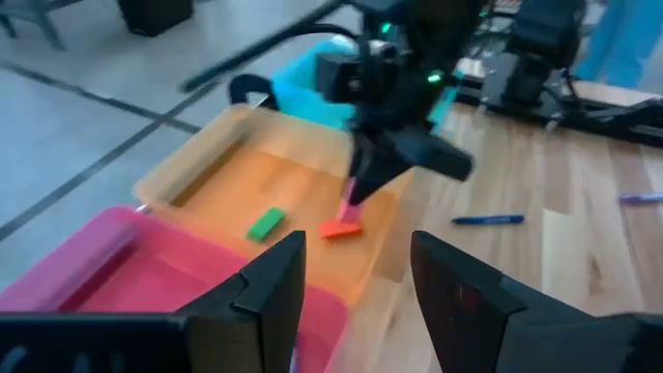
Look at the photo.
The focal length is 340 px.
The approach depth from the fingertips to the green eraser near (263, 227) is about 23.9 centimetres.
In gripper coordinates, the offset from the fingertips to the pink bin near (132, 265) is 22.0 centimetres to the left, 13.7 centimetres down and 20.1 centimetres forward.
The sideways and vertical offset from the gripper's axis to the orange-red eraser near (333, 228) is 1.2 centimetres to the left and 11.3 centimetres down.
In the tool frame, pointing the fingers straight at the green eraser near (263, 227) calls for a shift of 8.9 centimetres to the left and 11.1 centimetres down.
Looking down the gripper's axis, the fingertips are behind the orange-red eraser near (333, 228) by 24.0 centimetres.
